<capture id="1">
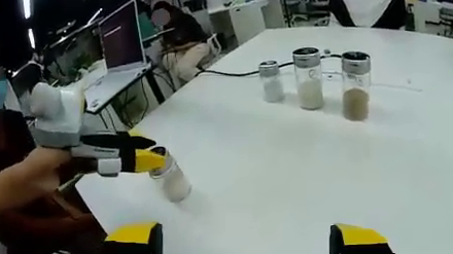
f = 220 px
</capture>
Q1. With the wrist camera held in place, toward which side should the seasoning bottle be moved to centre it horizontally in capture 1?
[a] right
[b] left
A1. b

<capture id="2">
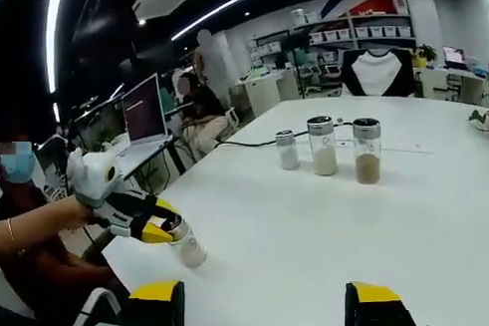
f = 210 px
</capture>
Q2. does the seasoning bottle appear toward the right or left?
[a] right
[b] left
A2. a

